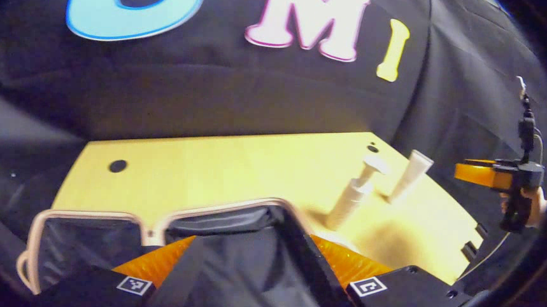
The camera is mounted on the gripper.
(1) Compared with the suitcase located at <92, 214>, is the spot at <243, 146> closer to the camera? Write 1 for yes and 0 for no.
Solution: 0
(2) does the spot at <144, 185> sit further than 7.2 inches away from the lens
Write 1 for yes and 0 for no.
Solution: 1
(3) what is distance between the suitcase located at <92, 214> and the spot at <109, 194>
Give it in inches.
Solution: 4.9
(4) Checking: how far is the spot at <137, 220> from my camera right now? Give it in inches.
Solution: 9.6
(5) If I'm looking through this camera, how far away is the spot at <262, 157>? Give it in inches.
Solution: 21.8
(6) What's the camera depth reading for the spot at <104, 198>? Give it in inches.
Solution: 12.3
